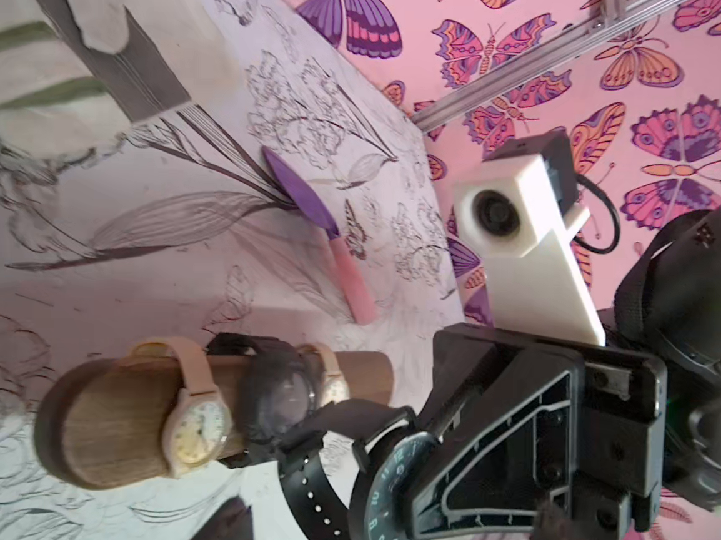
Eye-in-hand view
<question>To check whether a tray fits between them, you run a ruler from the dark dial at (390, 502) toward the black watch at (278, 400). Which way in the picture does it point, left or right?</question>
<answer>left</answer>
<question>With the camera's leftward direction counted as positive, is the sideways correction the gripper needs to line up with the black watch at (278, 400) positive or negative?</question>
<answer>positive</answer>
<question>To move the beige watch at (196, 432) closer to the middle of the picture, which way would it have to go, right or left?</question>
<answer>right</answer>
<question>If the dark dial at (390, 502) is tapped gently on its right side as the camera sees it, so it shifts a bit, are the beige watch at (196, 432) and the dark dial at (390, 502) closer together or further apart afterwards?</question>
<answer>closer together</answer>
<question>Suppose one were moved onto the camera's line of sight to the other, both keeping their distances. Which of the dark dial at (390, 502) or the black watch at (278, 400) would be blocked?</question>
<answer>the black watch</answer>
